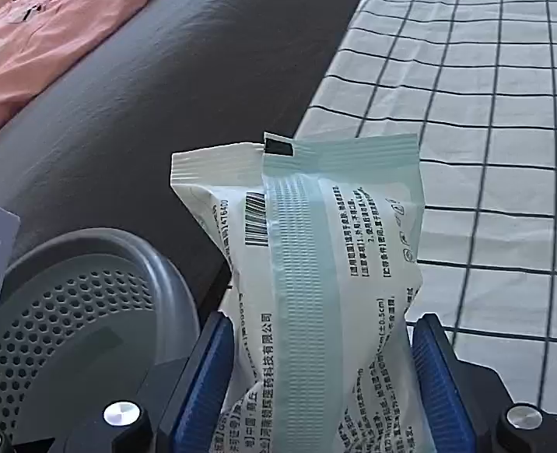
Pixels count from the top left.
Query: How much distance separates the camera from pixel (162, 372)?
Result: 9.3 cm
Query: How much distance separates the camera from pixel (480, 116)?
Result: 31.0 cm
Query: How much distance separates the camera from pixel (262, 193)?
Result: 12.4 cm
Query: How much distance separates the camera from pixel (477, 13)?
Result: 39.5 cm
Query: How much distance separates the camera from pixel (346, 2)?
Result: 88.3 cm
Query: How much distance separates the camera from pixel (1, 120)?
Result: 53.5 cm
